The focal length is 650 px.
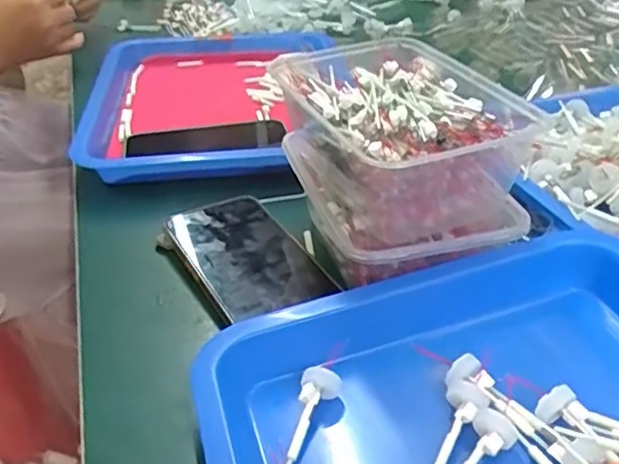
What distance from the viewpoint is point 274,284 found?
1.387 ft

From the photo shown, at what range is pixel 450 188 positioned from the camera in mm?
412

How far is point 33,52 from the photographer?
698mm

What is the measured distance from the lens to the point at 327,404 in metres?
0.345

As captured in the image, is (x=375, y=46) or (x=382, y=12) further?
(x=382, y=12)

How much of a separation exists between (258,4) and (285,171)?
20.68 inches

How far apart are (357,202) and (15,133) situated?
67.2 centimetres

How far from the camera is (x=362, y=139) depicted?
1.226 ft

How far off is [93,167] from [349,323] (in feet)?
0.927

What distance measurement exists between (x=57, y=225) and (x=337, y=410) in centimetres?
54.9

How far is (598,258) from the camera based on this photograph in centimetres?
38.6

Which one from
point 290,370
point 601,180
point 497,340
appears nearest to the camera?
point 290,370

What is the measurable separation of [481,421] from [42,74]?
56.69 inches

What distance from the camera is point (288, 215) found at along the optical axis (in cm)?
53.0

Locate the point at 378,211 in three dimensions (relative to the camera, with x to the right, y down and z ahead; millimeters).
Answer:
(42, -13, 394)

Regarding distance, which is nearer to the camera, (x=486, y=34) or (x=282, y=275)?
(x=282, y=275)

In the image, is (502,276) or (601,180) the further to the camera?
(601,180)

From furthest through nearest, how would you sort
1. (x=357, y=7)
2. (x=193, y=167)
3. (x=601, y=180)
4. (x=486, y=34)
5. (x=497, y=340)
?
(x=357, y=7) → (x=486, y=34) → (x=193, y=167) → (x=601, y=180) → (x=497, y=340)

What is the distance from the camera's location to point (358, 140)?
37.2 cm

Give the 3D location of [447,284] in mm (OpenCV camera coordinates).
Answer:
(81, 31, 380)

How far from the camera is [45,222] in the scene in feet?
2.597

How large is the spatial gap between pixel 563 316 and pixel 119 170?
353 mm

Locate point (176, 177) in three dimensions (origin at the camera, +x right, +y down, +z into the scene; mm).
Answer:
(-112, -46, 548)
